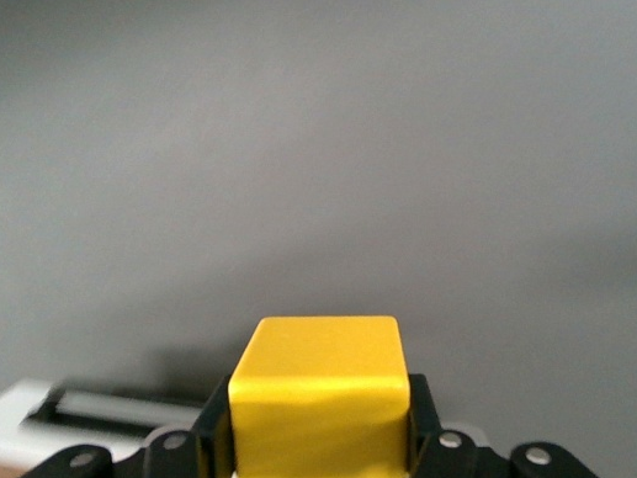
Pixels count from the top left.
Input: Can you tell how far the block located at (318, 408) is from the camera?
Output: 5.2 inches
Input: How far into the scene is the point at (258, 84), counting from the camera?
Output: 17.5 inches
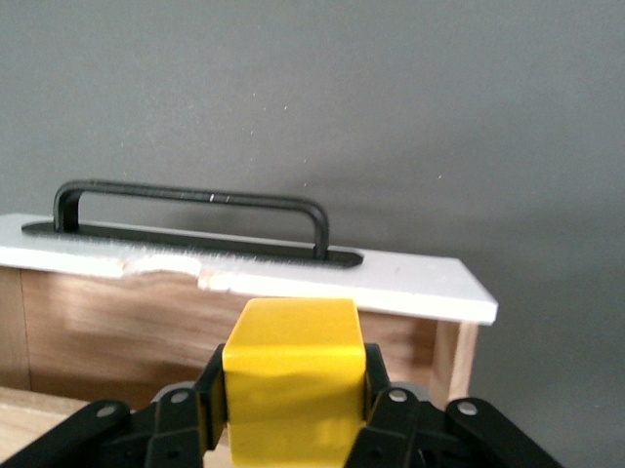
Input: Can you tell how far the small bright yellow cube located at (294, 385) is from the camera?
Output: 5.3 inches
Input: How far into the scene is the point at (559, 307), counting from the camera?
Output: 13.8 inches
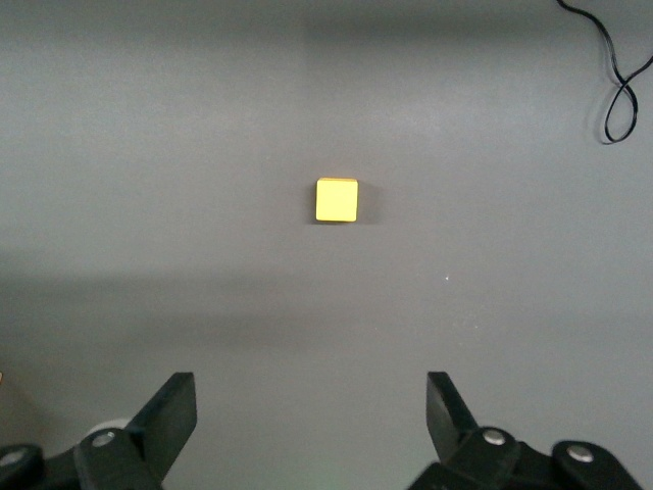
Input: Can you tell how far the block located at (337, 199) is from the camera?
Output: 19.5 inches
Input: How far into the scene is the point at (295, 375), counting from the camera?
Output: 23.7 inches
